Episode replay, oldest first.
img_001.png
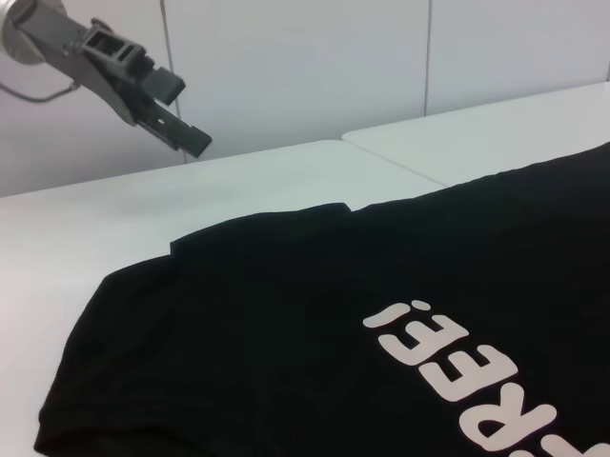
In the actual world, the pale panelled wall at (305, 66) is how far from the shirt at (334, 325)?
The distance is about 49.0 cm.

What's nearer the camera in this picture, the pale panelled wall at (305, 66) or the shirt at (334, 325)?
Pretty sure it's the shirt.

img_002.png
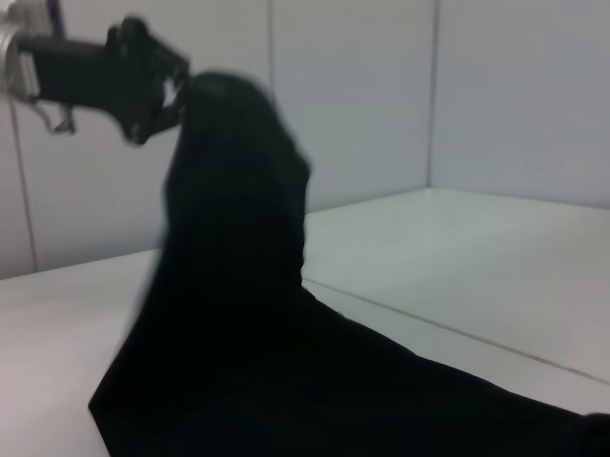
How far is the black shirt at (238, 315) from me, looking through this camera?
Approximately 47.0 cm.

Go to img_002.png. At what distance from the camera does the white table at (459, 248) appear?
Roughly 78.8 cm.

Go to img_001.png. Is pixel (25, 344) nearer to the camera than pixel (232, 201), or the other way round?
Closer: pixel (25, 344)

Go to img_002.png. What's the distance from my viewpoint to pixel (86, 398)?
It's 42.3 cm away.

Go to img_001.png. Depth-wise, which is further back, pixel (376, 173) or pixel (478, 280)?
Pixel (376, 173).

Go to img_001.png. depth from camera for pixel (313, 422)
31.7 cm, roughly.

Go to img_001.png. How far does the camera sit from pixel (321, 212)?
Close to 56.5 cm.

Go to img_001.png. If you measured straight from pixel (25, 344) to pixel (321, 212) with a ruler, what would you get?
roughly 28.1 cm

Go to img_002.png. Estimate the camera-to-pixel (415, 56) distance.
About 109.9 cm.

